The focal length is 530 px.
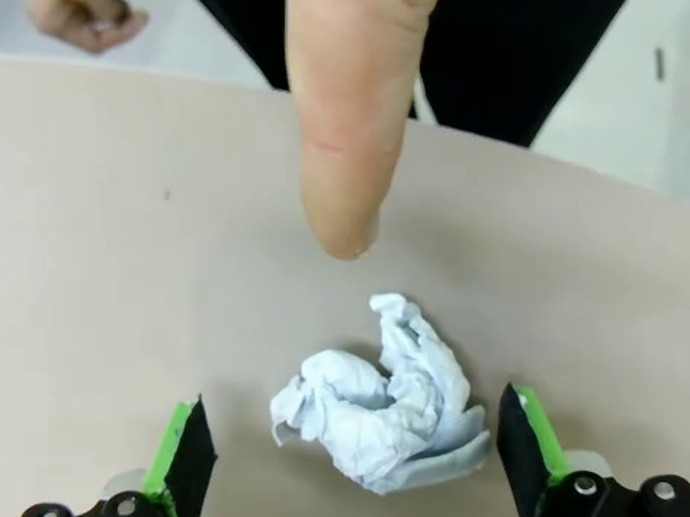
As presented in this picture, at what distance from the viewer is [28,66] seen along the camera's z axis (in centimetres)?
20.1

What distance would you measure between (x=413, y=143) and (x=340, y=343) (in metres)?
0.067

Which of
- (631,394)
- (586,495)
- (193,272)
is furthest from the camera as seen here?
(193,272)

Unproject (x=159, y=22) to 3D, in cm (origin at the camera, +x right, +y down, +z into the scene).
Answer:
(-49.9, -64.6, 129.1)

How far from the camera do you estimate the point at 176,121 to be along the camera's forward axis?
18.2cm

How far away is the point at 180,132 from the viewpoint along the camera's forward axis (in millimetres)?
181

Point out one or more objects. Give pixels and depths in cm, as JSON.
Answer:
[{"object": "paper wad", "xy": [378, 395], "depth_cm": 13.8}, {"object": "table", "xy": [38, 273], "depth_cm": 18.4}]

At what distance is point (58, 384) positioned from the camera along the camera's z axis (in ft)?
0.575

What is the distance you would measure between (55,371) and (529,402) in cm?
16.3

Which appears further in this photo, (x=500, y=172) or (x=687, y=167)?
(x=687, y=167)

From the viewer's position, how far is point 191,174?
0.178 m

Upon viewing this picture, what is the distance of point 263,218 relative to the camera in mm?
172

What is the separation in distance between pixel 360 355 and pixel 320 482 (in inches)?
1.68

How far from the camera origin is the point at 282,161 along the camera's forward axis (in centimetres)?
17.3

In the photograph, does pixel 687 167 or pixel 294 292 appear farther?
pixel 687 167

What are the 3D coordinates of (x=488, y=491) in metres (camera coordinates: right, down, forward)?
(0.044, 0.070, 0.148)

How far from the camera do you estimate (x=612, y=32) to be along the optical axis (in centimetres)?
106.7
